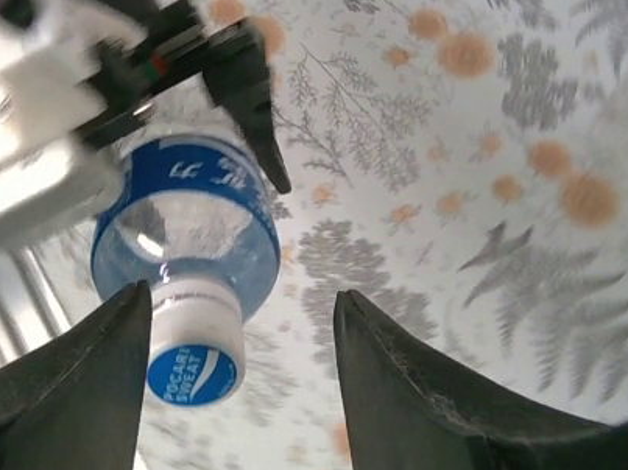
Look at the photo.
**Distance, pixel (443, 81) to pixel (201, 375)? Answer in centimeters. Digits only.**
39.1

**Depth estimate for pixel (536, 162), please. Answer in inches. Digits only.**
18.7

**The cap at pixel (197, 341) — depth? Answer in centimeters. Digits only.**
16.2

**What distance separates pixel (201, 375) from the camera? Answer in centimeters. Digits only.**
16.6

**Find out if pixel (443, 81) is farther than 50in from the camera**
No

